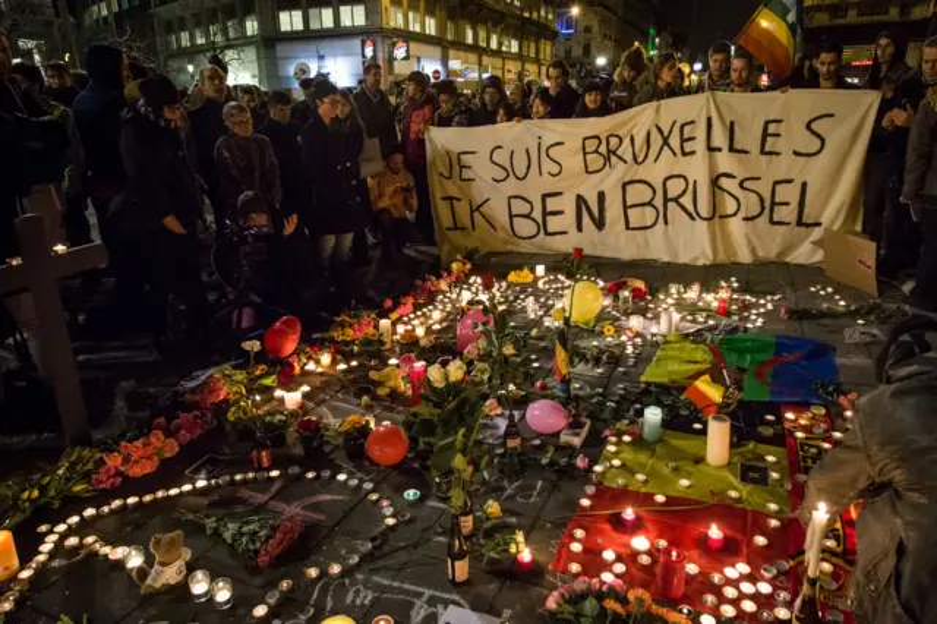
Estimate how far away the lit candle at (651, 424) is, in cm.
361.5
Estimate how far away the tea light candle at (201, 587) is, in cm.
267.0
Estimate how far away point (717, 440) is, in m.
3.334
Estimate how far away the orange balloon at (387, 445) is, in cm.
350.3
